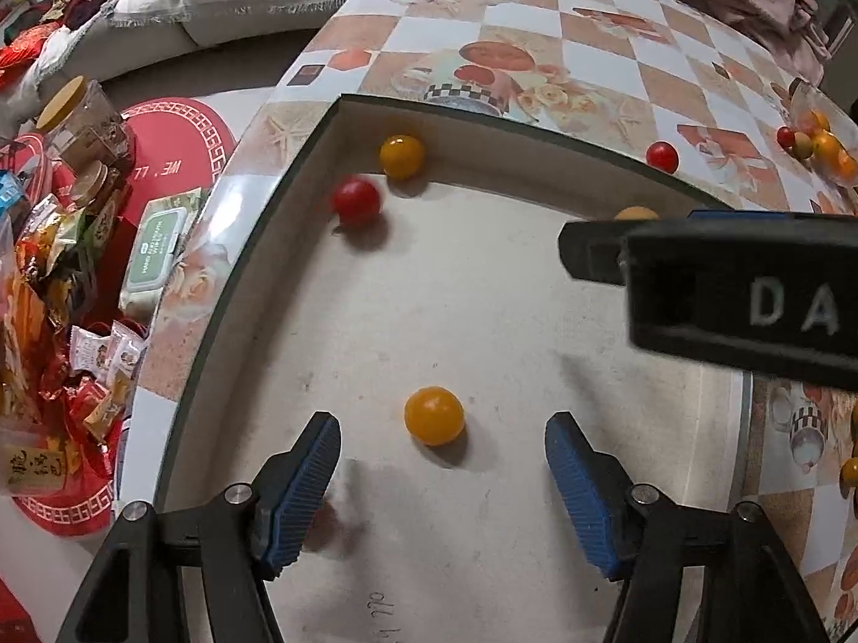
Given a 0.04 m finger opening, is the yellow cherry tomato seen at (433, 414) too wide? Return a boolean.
False
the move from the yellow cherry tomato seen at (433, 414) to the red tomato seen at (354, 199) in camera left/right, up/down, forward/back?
Left by 0.035 m, up by 0.083 m, forward by 0.034 m.
